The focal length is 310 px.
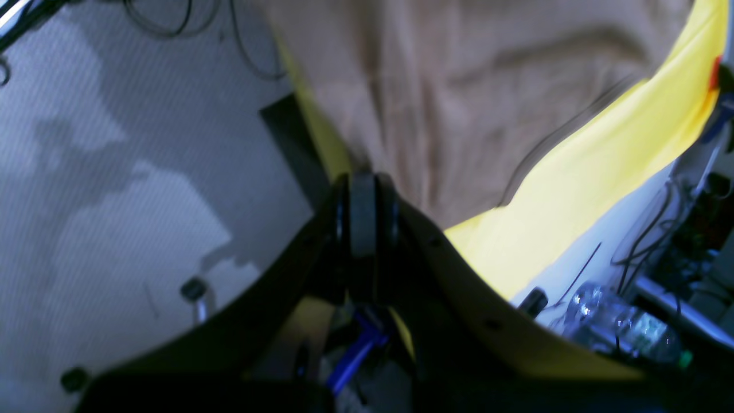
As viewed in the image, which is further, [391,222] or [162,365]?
[391,222]

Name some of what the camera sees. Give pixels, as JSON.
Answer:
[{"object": "water bottle", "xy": [619, 327]}, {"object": "T-shirt", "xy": [459, 104]}]

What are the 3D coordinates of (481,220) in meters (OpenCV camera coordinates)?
(0.092, 0.011, 0.255)

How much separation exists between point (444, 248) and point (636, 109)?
0.397 metres

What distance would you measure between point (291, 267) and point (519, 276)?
1.189 ft

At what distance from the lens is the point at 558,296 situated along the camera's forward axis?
0.515 metres

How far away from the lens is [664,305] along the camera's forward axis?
0.925 m

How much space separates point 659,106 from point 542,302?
0.287m

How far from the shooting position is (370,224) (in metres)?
0.096

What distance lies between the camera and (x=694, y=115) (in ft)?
1.605

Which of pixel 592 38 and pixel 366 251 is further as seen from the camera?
pixel 592 38

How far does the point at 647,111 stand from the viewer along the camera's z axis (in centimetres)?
36.4

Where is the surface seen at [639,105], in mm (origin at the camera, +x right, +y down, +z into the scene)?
(298, -111, 342)

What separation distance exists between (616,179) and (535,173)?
0.759ft

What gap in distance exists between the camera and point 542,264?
0.397 meters

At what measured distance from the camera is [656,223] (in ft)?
2.339

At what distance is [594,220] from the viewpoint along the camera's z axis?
0.440 meters

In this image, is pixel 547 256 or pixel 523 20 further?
pixel 547 256
